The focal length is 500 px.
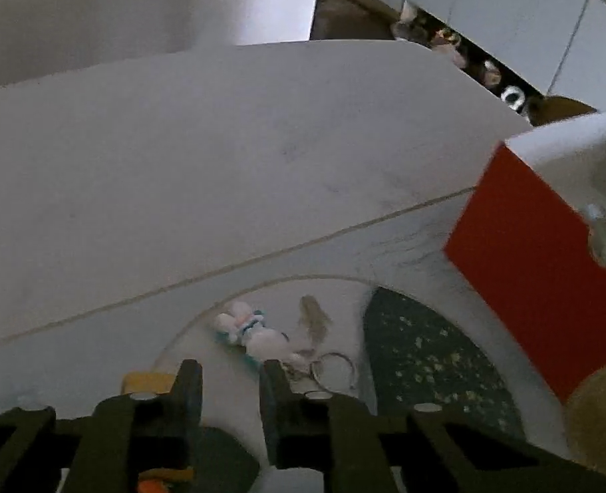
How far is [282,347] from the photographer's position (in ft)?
0.939

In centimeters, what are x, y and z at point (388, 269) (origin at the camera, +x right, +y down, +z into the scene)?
(6.3, 1.6, 36.5)

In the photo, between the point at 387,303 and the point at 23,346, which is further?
the point at 387,303

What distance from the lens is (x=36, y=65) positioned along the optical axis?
0.985m

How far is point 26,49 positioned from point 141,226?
89.1 centimetres

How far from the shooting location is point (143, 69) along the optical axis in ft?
1.595

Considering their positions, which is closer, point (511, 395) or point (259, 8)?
point (511, 395)

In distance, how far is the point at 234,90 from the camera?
0.483 m

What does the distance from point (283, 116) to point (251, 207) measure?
13.4 centimetres

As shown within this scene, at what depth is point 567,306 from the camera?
0.296 meters

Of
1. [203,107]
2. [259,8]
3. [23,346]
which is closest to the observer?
[23,346]

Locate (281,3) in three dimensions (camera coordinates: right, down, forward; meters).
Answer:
(-0.043, -0.660, 1.249)

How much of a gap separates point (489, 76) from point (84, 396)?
2351 mm

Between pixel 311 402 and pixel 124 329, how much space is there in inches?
8.26

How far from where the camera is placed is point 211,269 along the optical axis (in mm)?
333

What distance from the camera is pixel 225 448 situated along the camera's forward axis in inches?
10.00

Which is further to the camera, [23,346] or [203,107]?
[203,107]

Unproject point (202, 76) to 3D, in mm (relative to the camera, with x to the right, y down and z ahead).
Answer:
(-101, -177, 492)

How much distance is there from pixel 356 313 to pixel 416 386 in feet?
0.208

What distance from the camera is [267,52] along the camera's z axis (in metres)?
0.551

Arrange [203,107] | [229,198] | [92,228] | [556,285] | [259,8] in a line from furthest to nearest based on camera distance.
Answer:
[259,8] > [203,107] > [229,198] > [92,228] > [556,285]

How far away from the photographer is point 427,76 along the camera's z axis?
59.5cm

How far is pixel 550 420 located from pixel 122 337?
0.955ft
